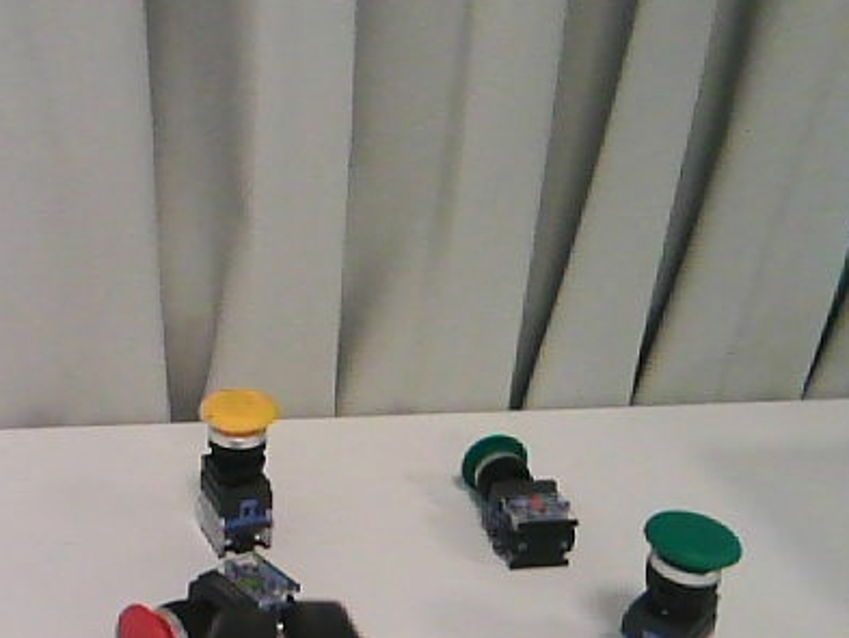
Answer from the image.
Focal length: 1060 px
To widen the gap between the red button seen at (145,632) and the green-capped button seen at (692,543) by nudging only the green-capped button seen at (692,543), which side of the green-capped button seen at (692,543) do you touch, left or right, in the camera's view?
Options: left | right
left
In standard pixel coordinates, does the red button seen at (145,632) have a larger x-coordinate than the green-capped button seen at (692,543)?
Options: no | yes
no
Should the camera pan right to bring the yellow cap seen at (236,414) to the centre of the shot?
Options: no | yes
no
